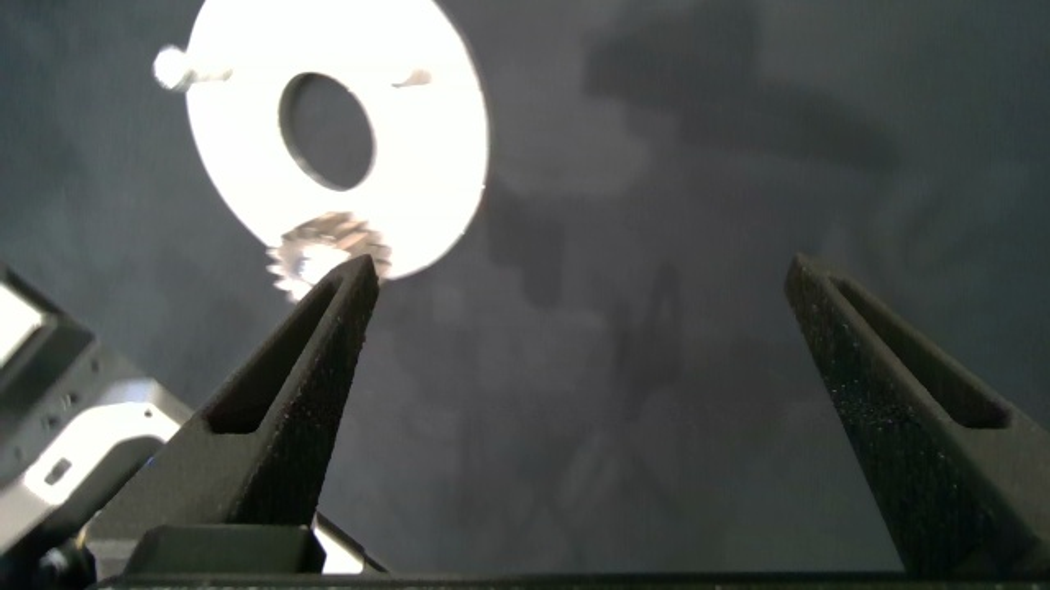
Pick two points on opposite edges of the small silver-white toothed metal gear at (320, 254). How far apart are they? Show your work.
Actual size: about 4.9 cm
Endpoints: (267, 268), (379, 240)
Size in the image = sqrt((379 - 267)^2 + (268 - 240)^2) = 115 px
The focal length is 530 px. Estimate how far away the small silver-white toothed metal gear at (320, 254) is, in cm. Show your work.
Distance = focal length * actual size / size in the image = 530 * 4.9 / 115 = 22.6 cm
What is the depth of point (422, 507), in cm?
32.5
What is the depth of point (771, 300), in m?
0.219
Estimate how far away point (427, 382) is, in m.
0.283
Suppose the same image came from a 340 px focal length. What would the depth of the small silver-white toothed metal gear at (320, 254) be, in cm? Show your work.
Distance = focal length * actual size / size in the image = 340 * 4.9 / 115 = 14.5 cm
